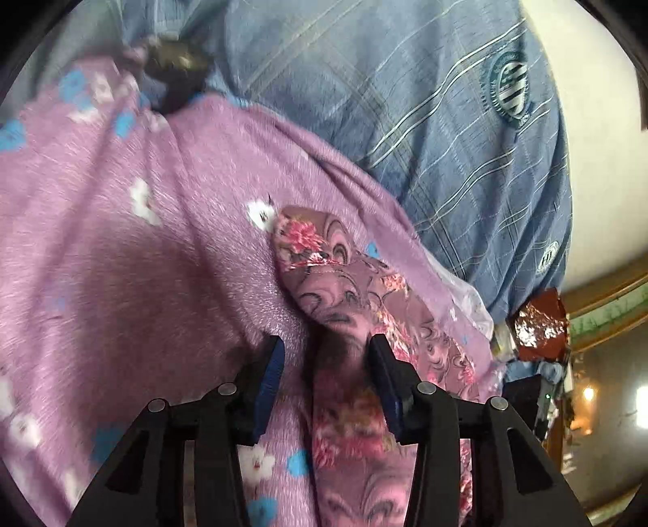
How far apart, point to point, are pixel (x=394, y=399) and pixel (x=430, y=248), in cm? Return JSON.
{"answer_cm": 38.6}
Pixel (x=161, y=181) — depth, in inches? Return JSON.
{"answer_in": 4.7}
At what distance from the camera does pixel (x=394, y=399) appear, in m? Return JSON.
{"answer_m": 0.077}
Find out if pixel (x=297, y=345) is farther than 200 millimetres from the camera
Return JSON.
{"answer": false}
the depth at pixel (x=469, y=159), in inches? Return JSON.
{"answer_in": 12.1}
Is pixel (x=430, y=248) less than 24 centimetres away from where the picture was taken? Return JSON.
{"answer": false}
